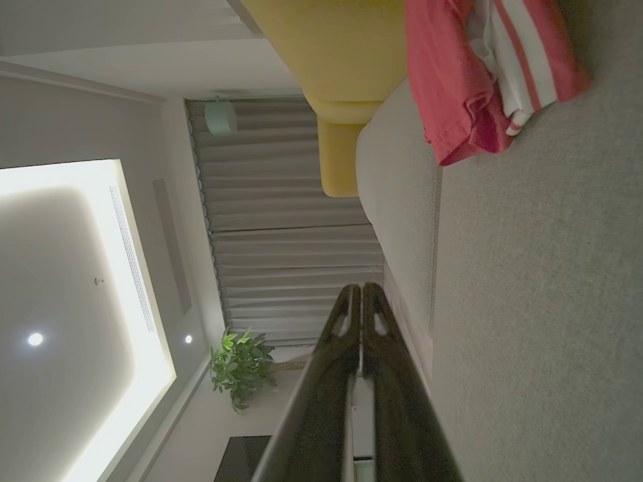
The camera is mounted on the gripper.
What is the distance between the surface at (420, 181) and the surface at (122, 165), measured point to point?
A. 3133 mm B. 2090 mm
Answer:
A.
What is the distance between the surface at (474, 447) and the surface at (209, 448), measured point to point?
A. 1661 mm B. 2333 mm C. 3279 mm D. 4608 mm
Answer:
C.
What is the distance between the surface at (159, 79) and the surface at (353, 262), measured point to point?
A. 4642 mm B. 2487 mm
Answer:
B.
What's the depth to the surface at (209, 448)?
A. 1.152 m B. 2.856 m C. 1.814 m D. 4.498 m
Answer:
B.
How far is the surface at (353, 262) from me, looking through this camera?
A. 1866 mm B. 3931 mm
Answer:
B.
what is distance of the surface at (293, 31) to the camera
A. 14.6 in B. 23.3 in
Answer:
B.
